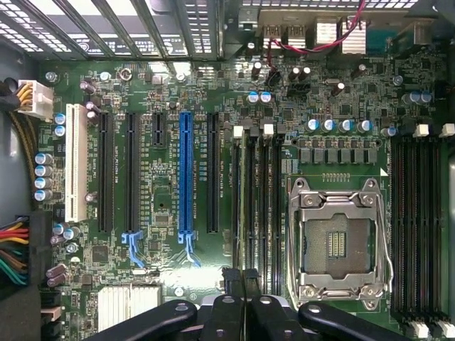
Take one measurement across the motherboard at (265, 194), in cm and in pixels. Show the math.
Physical size ≈ 30.2 cm
Endpoints: (40, 201), (429, 190)
Size in pixels = √((429 − 40)² + (201 − 190)²) = 389 px
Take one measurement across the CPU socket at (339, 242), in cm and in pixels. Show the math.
Physical size ≈ 8.2 cm
Endpoints: (339, 298), (340, 191)
Size in pixels = √((340 − 339)² + (298 − 191)²) = 107 px
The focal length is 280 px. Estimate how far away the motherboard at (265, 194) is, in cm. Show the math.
Depth = focal length × physical size ÷ size in pixels = 280 × 30.2 ÷ 389 = 21.7 cm
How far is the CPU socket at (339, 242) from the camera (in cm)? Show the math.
Depth = focal length × physical size ÷ size in pixels = 280 × 8.2 ÷ 107 = 21.5 cm
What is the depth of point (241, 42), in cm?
21.4
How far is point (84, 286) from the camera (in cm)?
21.3
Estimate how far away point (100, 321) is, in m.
0.202
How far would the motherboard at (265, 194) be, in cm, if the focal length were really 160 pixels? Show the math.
Depth = focal length × physical size ÷ size in pixels = 160 × 30.2 ÷ 389 = 12.4 cm
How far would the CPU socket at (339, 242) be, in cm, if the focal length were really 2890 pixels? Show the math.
Depth = focal length × physical size ÷ size in pixels = 2890 × 8.2 ÷ 107 = 221.5 cm
